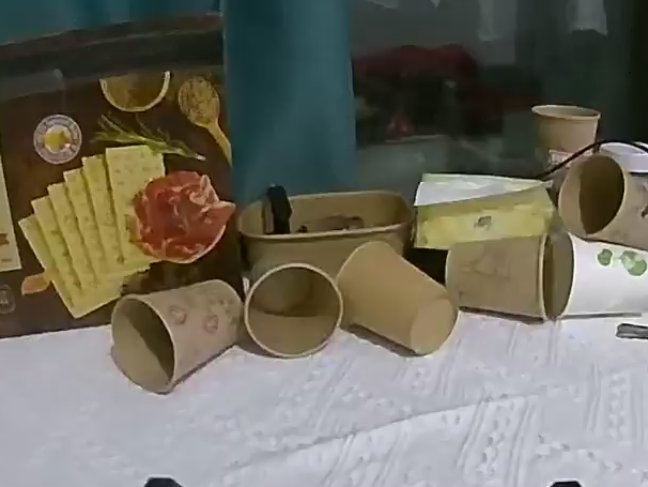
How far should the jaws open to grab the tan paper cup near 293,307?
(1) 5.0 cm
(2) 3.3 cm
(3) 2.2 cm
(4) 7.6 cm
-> 4
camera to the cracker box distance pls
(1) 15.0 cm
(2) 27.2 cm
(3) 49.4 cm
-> 3
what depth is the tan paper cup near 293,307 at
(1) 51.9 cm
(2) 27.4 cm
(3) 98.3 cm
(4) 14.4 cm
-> 1
